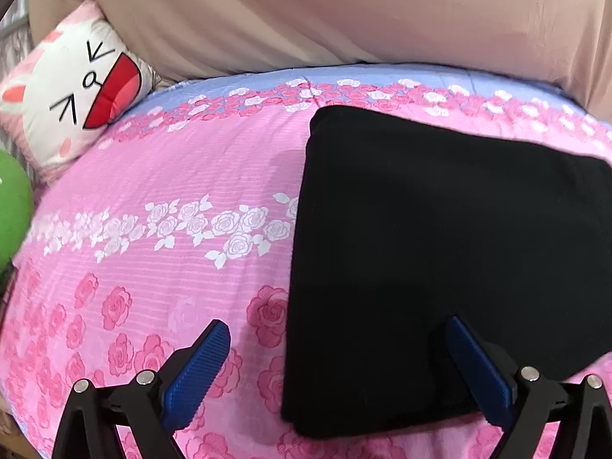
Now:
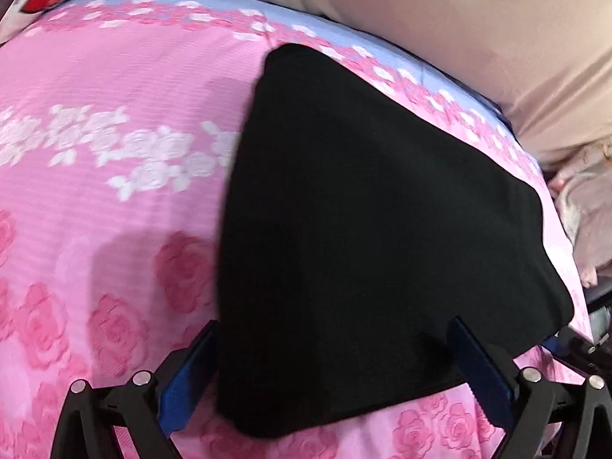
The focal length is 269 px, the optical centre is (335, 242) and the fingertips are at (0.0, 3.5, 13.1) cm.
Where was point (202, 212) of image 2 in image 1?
[282, 268]
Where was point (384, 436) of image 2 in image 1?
[456, 452]
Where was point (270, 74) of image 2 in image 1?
[312, 140]
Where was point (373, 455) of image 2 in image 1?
out of view
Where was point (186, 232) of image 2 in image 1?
[271, 285]
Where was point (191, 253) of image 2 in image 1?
[277, 301]
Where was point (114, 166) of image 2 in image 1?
[208, 243]
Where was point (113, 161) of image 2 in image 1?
[207, 240]
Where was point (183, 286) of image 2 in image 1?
[271, 326]
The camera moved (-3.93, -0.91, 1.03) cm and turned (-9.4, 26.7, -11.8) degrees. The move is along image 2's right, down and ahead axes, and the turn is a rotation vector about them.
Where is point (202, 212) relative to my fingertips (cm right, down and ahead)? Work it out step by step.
In image 1: (282, 268)
Lens distortion: too large to triangulate
Depth by eye ≈ 13.4 cm
Right of the camera ≈ -7.3 cm
Down from the camera ≈ -1.7 cm
Offset = (right, down, depth) - fingertips = (-7.3, -1.7, 13.4) - (0.0, 3.5, 13.1) = (-7.3, -5.2, 0.3) cm
If I closed now, would that point be between the fingertips? no
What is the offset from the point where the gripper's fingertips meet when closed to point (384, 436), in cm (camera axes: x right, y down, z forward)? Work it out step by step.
In image 1: (456, 452)
Lens distortion: too large to triangulate
Depth by eye ≈ 12.0 cm
Right of the camera ≈ 2.7 cm
Down from the camera ≈ 10.8 cm
Offset = (right, down, depth) - fingertips = (2.7, 10.8, 12.0) - (0.0, 3.5, 13.1) = (2.7, 7.3, -1.1) cm
If I closed now, would that point be between the fingertips? no
